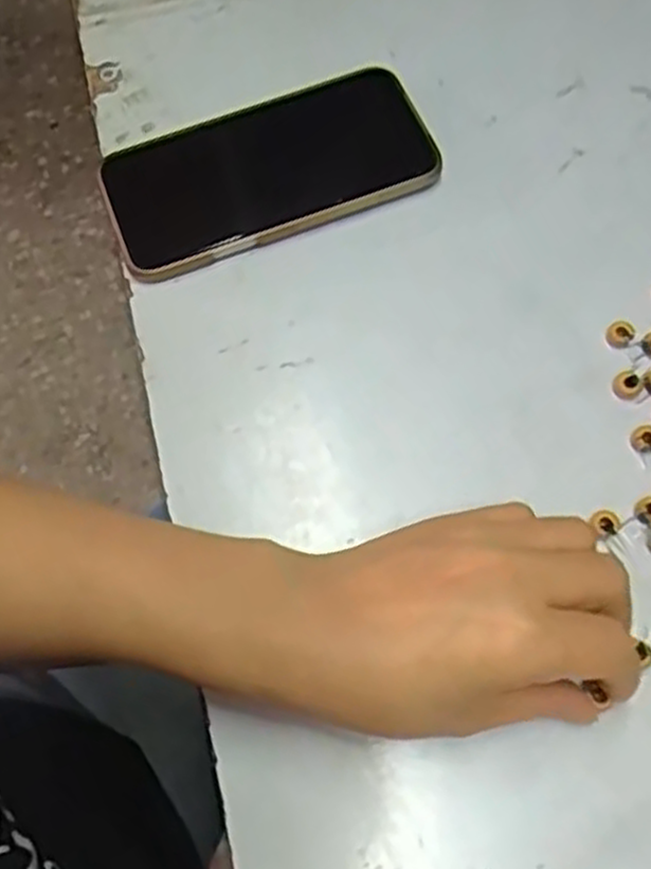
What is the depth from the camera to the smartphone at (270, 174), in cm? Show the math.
Edges: (113, 224), (423, 121)
Actual size across the view ≈ 16.4 cm
Size in the image = √((423 - 113)² + (224 - 121)²) = 327 px
Focal length ≈ 820 px
Depth = focal length × actual size / size in the image = 820 × 16.4 / 327 = 41.1 cm
